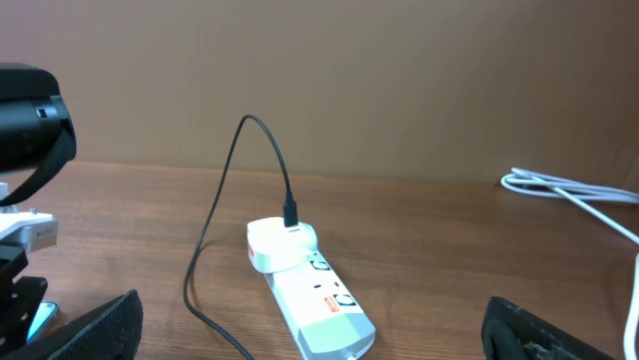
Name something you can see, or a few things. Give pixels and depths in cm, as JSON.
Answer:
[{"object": "socket", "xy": [316, 294], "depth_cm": 32.9}]

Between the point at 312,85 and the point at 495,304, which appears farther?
the point at 312,85

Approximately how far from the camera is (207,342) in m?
0.304

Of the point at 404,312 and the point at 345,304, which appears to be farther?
the point at 404,312

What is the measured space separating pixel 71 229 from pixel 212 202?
183mm

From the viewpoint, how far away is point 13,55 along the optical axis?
57.9cm

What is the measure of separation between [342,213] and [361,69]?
0.782 ft

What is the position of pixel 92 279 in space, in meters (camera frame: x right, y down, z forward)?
(-0.240, 0.105, 0.365)

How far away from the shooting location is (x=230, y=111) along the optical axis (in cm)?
61.3

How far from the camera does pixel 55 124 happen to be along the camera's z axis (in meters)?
0.230

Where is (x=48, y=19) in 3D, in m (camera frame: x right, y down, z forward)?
(-0.434, -0.258, 0.555)

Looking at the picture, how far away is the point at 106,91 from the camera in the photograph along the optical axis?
1.974 feet

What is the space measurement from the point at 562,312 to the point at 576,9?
0.452m

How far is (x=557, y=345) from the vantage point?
0.068 meters

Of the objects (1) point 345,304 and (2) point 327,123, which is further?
(2) point 327,123

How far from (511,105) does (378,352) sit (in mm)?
487

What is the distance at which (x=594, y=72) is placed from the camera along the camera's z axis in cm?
57.5

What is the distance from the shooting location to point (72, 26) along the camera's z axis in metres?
0.559
